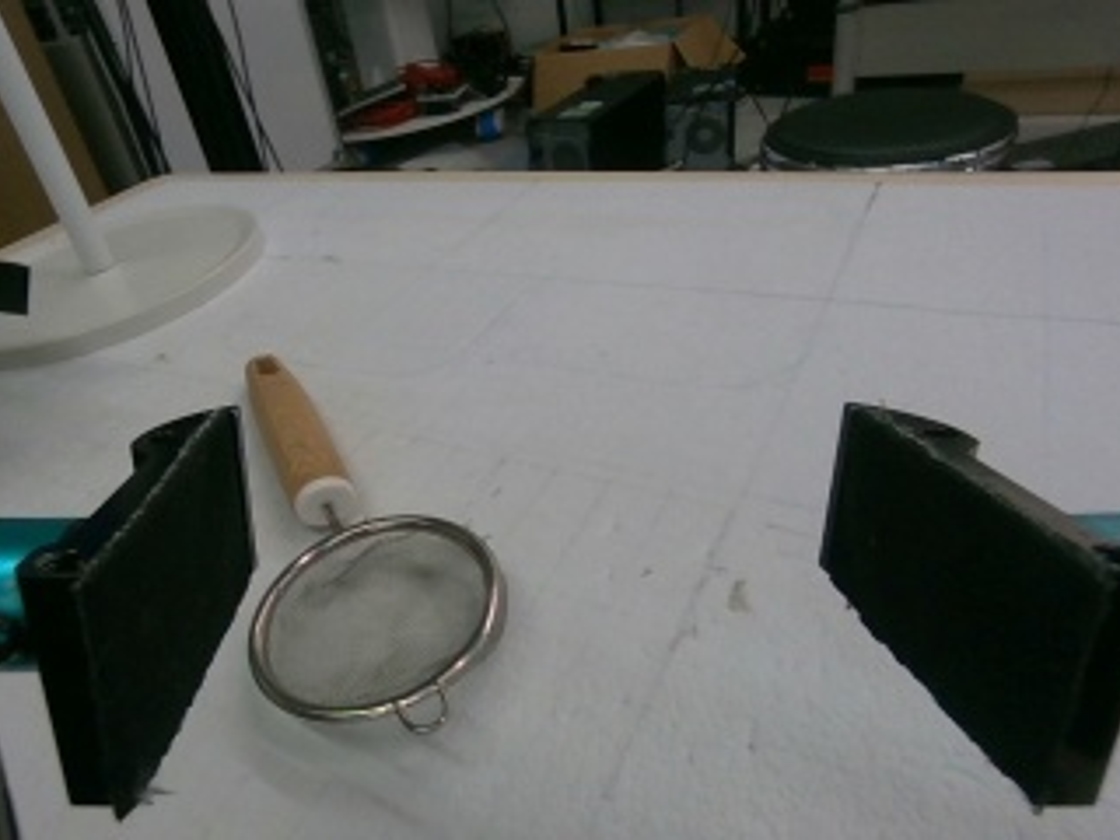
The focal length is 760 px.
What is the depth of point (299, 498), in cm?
24.1
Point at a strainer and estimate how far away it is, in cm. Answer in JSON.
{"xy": [379, 621], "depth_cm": 21.5}
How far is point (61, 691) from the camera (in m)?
0.07
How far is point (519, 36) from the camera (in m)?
3.45
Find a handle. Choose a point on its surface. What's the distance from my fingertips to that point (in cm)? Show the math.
Where the fingertips would meet: pixel (518, 463), depth: about 11.2 cm
Handle: pixel (295, 435), depth: about 26.7 cm
Ahead = object depth - fingertip depth = 26.7 - 11.2 = 15.5 cm
Right of the fingertips: about -6.6 cm
Down from the fingertips: about -0.1 cm
Distance = sqrt(ahead^2 + right^2 + down^2) = sqrt(15.5^2 + (-6.6)^2 + (-0.1)^2) = 16.8 cm
